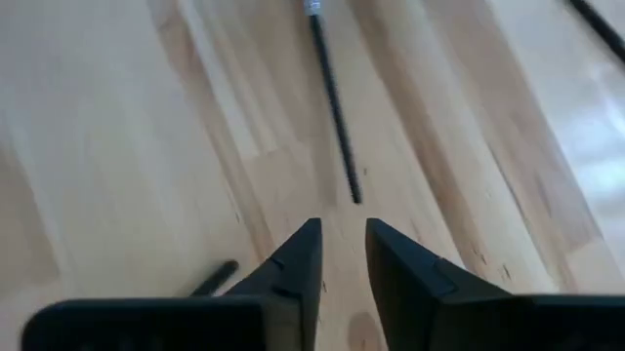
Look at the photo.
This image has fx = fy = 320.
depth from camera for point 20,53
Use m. 0.146 metres
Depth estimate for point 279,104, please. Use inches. 6.4 inches
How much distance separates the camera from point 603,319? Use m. 0.035 metres
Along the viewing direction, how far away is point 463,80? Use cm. 18.1 centimetres
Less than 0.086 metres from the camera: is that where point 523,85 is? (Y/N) N
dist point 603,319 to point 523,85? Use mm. 191 millimetres
